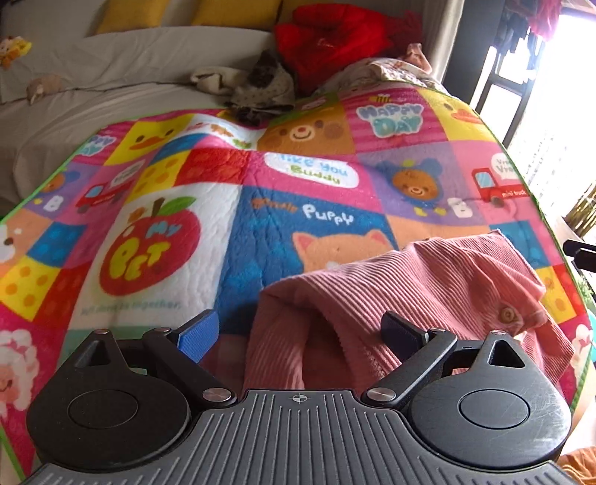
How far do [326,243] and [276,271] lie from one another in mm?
71

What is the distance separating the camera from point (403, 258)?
18.0 centimetres

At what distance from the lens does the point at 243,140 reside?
569 millimetres

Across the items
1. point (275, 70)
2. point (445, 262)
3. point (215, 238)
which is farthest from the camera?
point (275, 70)

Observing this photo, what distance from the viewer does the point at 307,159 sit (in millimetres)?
420

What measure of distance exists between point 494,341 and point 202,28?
129.9 cm

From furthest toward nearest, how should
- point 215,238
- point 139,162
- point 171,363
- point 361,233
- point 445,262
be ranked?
1. point 139,162
2. point 361,233
3. point 215,238
4. point 445,262
5. point 171,363

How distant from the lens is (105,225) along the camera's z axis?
330 mm

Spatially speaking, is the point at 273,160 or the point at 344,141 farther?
the point at 344,141

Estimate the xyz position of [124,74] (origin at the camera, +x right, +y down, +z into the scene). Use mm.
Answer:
(-769, -764, 878)

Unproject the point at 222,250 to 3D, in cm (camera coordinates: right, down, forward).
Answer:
(-7.0, 0.3, 25.3)

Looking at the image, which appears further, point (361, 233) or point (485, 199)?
point (485, 199)

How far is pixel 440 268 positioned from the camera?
0.599 feet

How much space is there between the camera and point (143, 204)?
1.037 feet

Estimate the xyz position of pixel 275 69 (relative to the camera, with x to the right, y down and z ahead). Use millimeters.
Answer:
(-80, -602, 809)

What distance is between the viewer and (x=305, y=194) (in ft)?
1.133

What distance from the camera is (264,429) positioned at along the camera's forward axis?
0.051 metres

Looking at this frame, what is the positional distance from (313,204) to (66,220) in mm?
429

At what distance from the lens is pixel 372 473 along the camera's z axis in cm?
3.8

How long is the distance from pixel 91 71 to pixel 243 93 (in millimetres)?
890

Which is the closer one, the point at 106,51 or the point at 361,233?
the point at 361,233

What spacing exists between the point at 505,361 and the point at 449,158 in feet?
1.594

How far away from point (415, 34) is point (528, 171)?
86.77 inches
